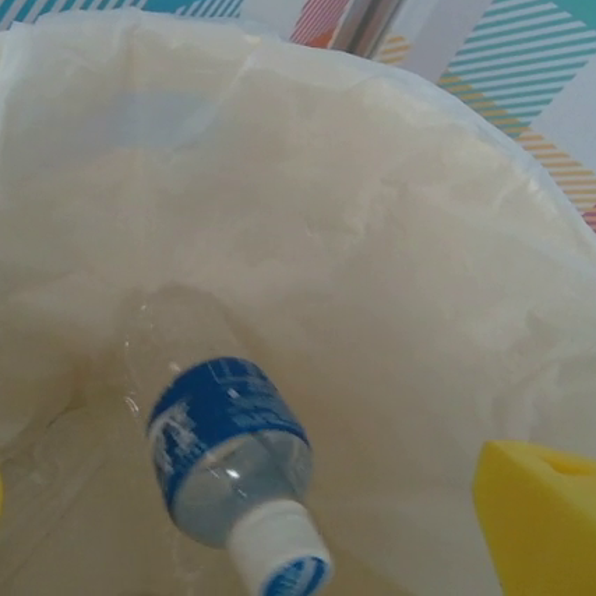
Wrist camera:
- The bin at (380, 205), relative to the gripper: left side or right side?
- Right.
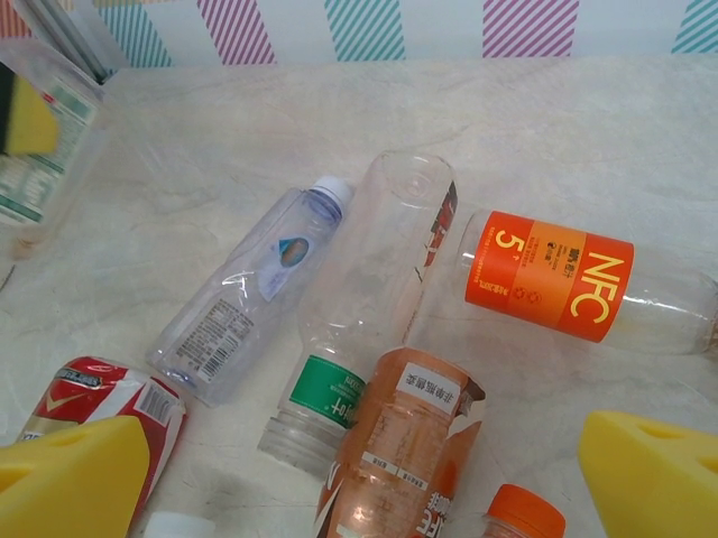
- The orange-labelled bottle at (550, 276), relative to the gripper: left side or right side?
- Right.
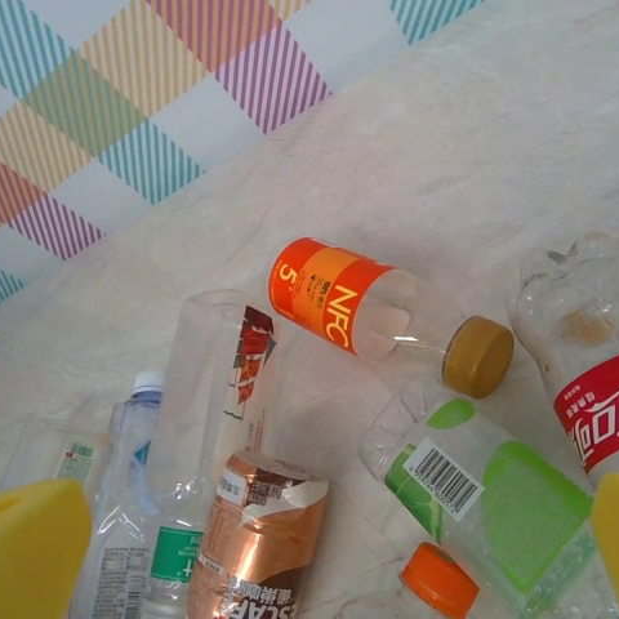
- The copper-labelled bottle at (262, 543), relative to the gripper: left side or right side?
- Left.
